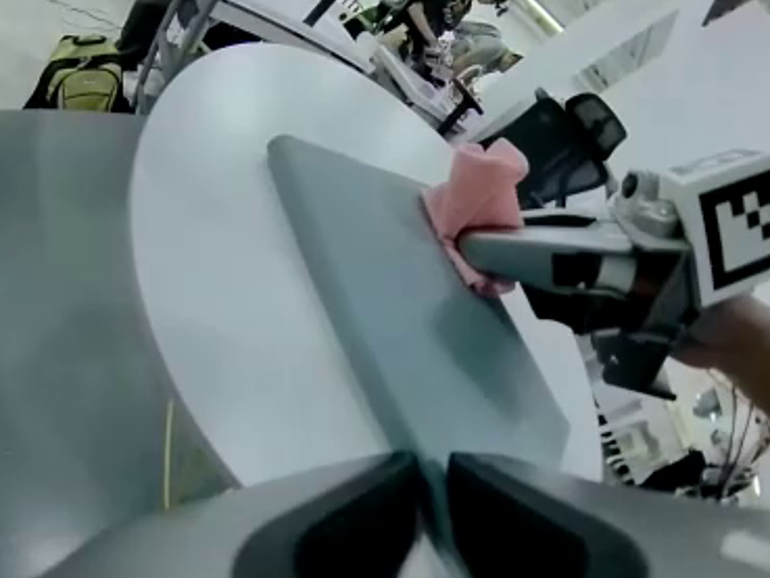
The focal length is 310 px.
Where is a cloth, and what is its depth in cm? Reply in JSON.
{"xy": [480, 197], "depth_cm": 18.8}
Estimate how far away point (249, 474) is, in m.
0.072
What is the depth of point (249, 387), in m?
0.083
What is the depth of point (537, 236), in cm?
18.0
